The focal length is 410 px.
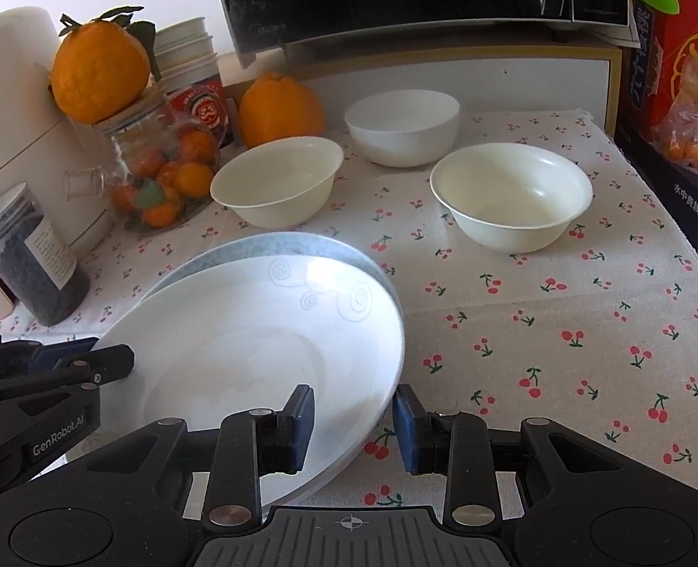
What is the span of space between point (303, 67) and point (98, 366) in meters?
0.398

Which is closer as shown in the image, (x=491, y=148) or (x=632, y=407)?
(x=632, y=407)

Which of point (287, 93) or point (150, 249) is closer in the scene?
point (150, 249)

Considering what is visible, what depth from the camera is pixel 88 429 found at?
0.433 feet

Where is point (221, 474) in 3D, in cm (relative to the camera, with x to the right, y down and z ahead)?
(-2.3, 3.4, 6.6)

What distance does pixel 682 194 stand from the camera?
431 mm

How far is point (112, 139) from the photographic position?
318mm

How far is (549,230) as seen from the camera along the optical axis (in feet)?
0.726

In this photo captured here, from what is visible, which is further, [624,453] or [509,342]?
[509,342]

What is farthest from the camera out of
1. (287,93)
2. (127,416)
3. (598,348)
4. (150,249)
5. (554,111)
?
(554,111)

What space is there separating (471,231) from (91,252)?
0.369 metres

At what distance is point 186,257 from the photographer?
324mm

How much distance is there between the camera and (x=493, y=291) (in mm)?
244

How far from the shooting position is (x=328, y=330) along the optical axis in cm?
19.6

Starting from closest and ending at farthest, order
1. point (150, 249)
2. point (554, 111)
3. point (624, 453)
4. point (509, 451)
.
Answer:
point (509, 451) < point (624, 453) < point (150, 249) < point (554, 111)

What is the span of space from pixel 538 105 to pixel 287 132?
30.3cm

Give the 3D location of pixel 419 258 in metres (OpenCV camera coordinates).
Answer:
(0.047, -0.017, 0.278)

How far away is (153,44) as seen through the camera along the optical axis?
12.92 inches

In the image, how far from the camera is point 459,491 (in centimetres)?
6.2

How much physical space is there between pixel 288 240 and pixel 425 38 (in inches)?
14.28

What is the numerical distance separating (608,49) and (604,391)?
43.2cm

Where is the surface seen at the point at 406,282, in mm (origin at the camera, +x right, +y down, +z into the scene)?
(36, -1, 263)

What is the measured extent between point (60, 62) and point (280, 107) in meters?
0.217
